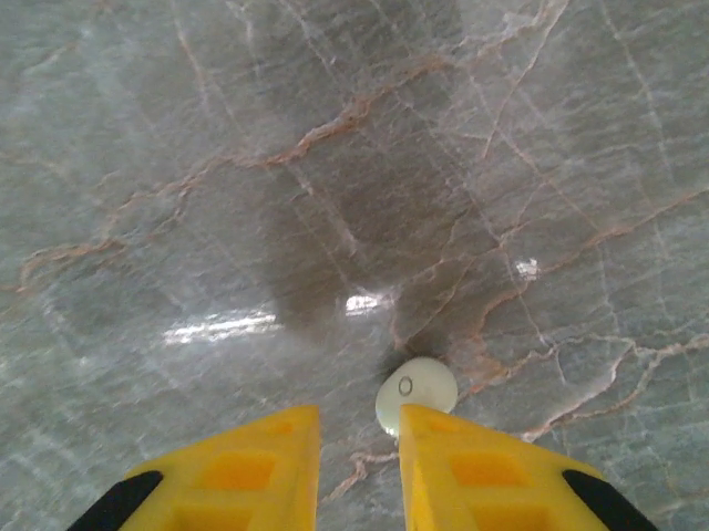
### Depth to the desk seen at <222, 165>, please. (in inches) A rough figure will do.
4 inches, roughly.

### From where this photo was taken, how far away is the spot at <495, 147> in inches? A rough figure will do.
Approximately 3 inches.

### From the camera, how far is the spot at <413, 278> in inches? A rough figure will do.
Estimated at 4 inches.

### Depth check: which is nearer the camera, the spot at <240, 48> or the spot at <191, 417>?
That's the spot at <240, 48>.

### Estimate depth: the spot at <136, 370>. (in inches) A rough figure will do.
Maybe 4 inches.

